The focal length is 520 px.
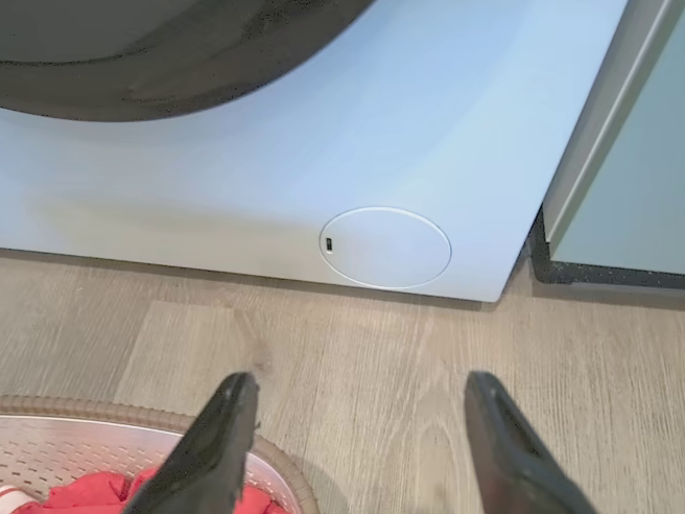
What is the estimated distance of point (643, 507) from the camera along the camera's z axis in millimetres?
406

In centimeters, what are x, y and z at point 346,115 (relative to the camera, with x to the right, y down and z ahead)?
(0.2, -8.6, 32.3)

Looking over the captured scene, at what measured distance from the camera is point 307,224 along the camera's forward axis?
1.382 ft

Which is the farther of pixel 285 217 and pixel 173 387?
pixel 173 387

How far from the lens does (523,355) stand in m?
0.486

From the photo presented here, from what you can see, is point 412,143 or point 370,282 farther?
point 370,282

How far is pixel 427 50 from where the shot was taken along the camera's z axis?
281mm

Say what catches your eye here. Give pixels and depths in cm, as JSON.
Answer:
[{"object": "basket", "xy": [2, 440], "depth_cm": 33.4}]

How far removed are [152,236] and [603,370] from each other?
0.436 m

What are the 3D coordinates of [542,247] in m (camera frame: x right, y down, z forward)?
(0.170, -0.008, 0.438)

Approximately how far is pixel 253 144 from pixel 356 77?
90mm

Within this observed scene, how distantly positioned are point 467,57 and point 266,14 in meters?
0.110

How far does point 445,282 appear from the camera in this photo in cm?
46.8

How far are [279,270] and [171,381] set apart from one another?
144 mm

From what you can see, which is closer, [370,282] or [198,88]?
[198,88]

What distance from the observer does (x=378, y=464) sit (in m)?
0.429

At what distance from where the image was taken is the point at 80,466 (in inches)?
14.38

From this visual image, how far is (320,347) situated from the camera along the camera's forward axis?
1.616 ft
